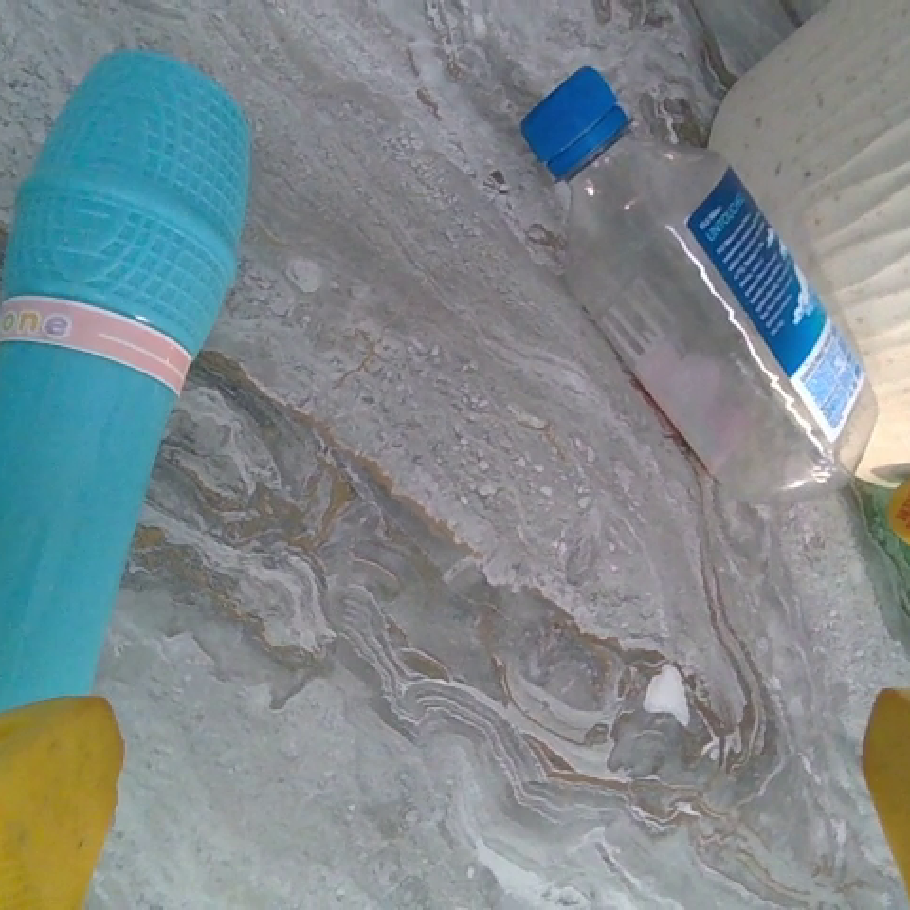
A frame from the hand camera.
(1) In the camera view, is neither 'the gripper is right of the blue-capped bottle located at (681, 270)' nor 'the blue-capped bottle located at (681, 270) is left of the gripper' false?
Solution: no
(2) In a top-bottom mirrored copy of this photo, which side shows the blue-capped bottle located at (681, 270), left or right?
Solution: right
